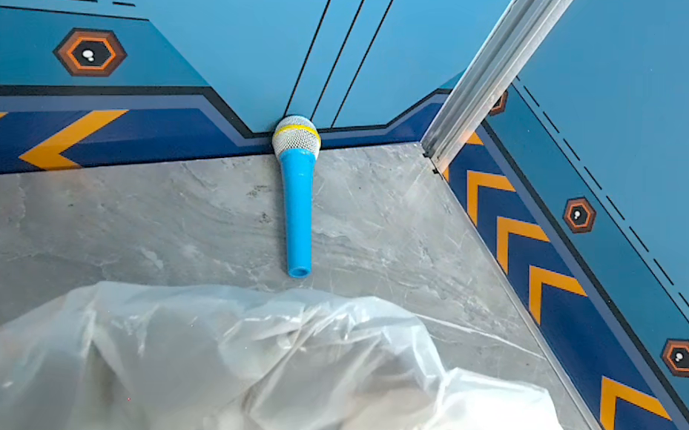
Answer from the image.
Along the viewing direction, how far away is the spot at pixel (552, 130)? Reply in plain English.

The camera is separated from the spot at pixel (552, 130) by 61 centimeters.

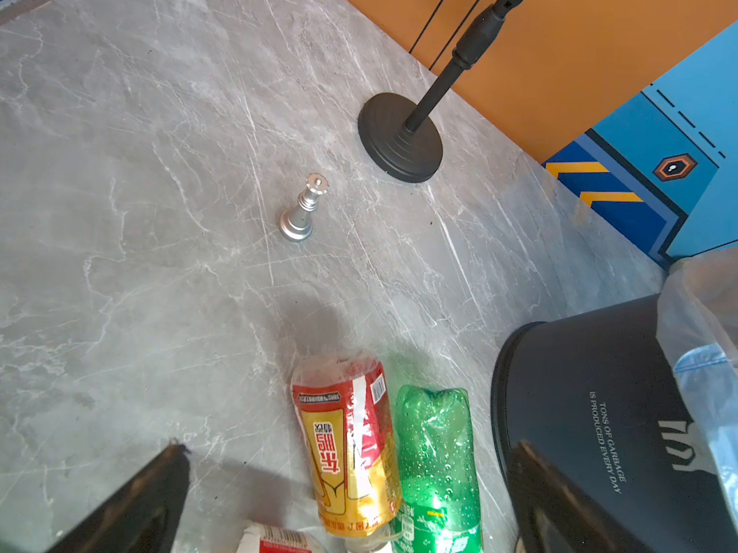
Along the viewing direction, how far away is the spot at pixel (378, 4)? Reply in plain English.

The camera is separated from the spot at pixel (378, 4) by 46 centimeters.

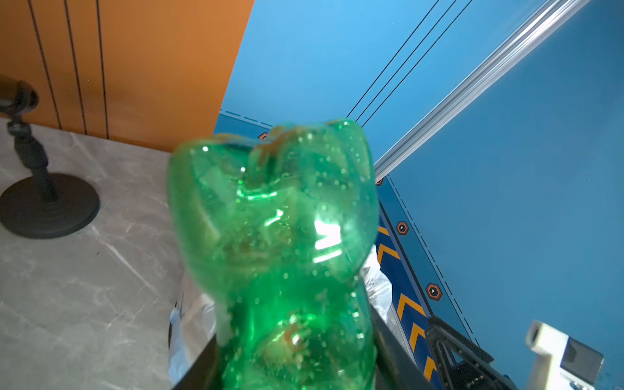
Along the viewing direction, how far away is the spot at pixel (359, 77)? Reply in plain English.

The camera is separated from the spot at pixel (359, 77) by 53 centimeters.

